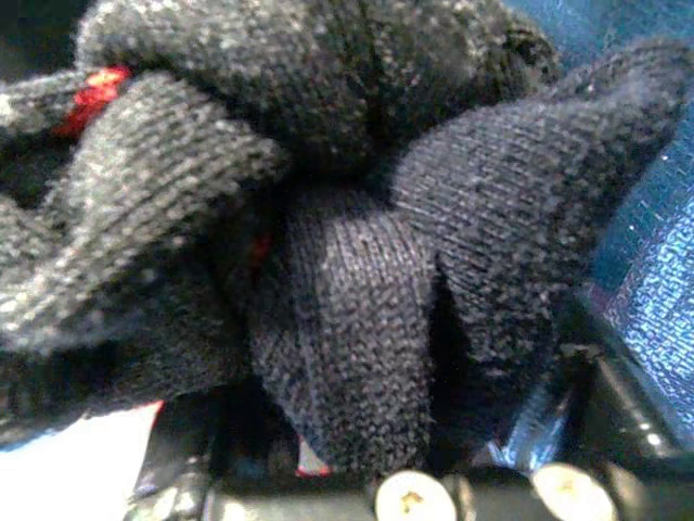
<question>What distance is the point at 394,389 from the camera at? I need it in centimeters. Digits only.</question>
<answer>5.1</answer>
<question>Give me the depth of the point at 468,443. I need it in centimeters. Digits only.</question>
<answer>6.0</answer>
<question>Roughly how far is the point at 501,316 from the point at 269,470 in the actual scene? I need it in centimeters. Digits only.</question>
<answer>3.8</answer>
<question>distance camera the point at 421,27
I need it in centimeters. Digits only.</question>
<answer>4.9</answer>
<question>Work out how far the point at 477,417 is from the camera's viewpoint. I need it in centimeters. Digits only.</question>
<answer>5.8</answer>
